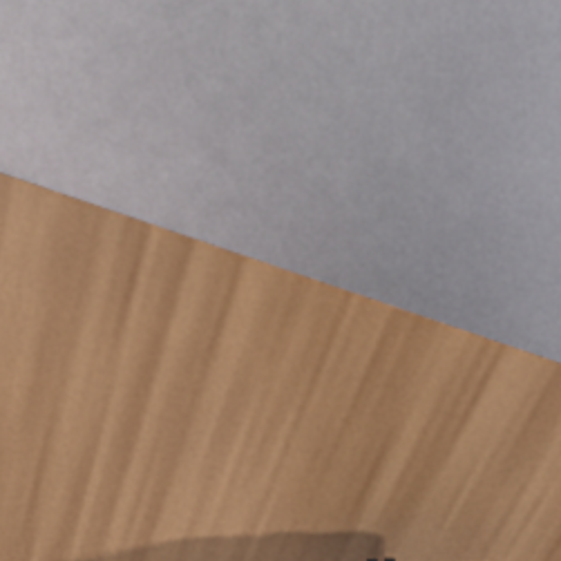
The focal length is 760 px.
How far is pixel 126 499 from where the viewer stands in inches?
4.07

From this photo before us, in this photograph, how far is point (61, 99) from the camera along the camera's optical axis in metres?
0.084

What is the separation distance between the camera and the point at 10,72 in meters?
0.083

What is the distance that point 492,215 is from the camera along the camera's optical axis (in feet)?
0.279

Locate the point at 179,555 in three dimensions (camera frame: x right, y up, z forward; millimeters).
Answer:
(-14, -39, 107)

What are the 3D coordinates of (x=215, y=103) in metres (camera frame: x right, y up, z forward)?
(-0.007, 0.018, 0.083)

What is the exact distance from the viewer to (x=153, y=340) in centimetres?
9.4

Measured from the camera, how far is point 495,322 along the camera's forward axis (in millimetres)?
90

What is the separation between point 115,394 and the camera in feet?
0.318

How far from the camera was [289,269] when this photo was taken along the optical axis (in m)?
0.089

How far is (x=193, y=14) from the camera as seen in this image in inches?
3.13
